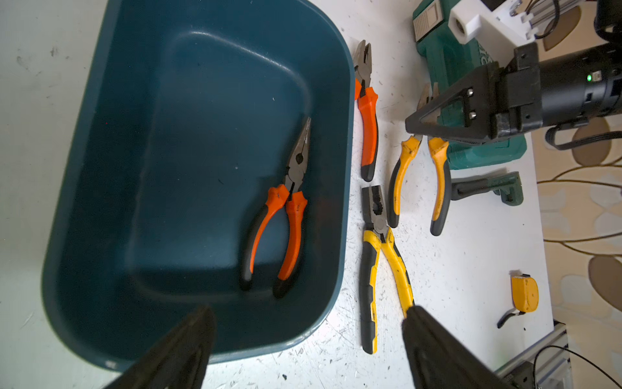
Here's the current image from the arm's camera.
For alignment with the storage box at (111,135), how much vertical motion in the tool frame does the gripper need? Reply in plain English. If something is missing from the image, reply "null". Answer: 2.3 inches up relative to the gripper axis.
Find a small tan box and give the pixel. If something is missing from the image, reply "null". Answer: null
